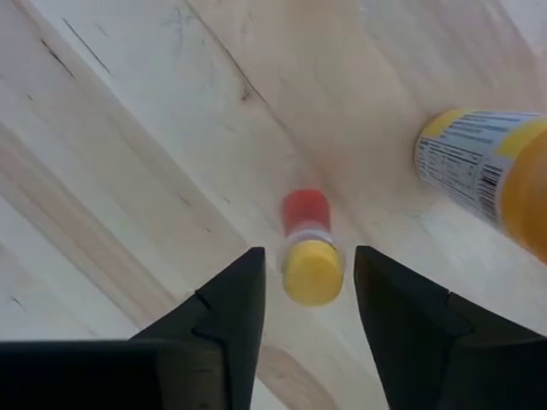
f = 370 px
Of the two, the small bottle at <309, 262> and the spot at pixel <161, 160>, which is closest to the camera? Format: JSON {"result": "small bottle at <309, 262>"}
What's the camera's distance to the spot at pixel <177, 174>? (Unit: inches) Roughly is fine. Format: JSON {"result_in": 6}
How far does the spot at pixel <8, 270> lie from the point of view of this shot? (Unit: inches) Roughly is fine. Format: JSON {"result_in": 7}
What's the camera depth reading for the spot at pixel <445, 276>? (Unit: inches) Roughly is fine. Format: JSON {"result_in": 6}
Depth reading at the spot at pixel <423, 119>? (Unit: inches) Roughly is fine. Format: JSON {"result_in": 6}
